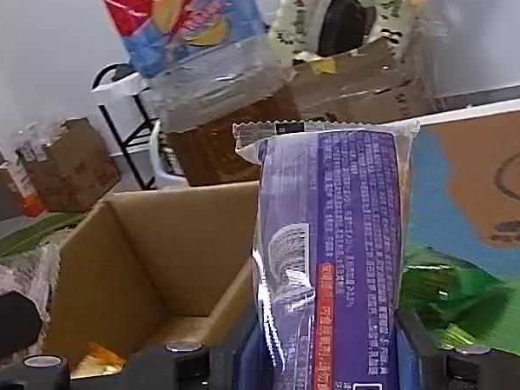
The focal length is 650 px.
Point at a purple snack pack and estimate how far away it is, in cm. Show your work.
Location: (325, 251)
Edge pixels: (256, 274), (398, 276)
Span in pixels = sqrt((398 - 256)^2 + (276 - 274)^2) = 142 px
Physical span ≈ 3.2 cm
Depth = focal length * physical span / span in pixels = 650 * 3.2 / 142 = 14.6 cm
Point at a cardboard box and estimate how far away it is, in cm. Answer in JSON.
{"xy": [75, 173], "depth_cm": 245.6}
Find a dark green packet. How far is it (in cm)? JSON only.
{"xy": [441, 287], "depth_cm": 32.1}
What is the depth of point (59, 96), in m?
2.535
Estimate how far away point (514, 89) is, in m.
1.969
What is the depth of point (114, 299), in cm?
37.6
